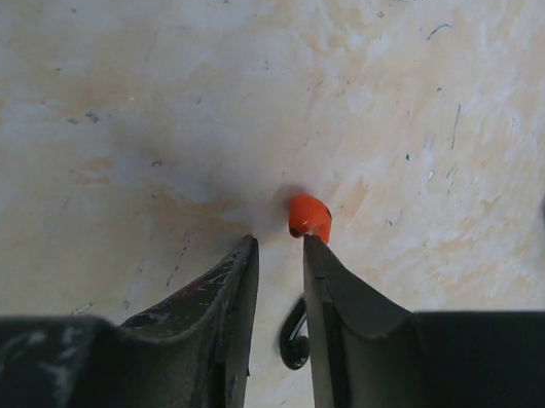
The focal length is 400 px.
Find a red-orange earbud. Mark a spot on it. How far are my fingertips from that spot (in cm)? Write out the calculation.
Where the fingertips would meet: pixel (279, 241), depth ≈ 14.9 cm
Red-orange earbud: pixel (310, 216), depth ≈ 14.6 cm
Ahead = object depth - fingertip depth = 14.6 - 14.9 = -0.3 cm
Right of the fingertips ≈ 1.1 cm
Down from the fingertips ≈ -0.9 cm
Straight-line distance = √(ahead² + right² + down²) = √((-0.3)² + 1.1² + (-0.9)²) = 1.5 cm
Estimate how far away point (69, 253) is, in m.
0.112
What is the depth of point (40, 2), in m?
0.089
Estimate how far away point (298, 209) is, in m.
0.150
